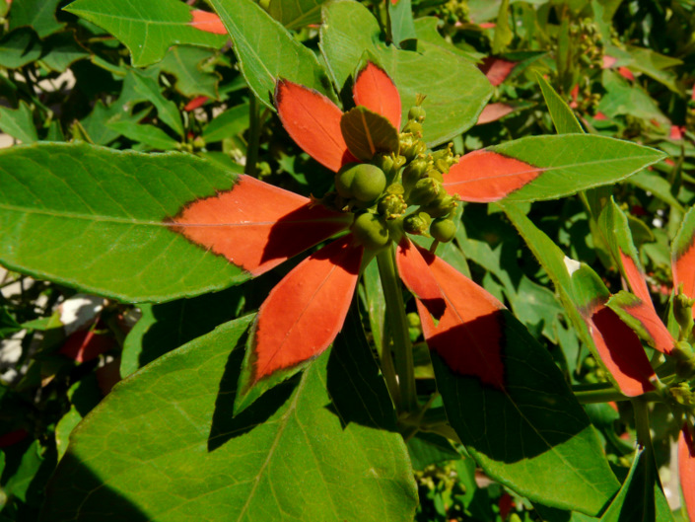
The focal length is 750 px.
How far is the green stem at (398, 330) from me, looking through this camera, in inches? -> Approximately 4.9 inches.
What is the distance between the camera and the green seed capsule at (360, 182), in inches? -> The green seed capsule at (360, 182) sits about 4.1 inches away.
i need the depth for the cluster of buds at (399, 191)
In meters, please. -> It's roughly 0.111 meters from the lens.
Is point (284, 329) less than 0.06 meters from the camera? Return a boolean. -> False
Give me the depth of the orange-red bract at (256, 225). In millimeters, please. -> Depth: 112 millimeters.
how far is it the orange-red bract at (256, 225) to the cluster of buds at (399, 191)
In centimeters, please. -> Around 2.2 centimeters.
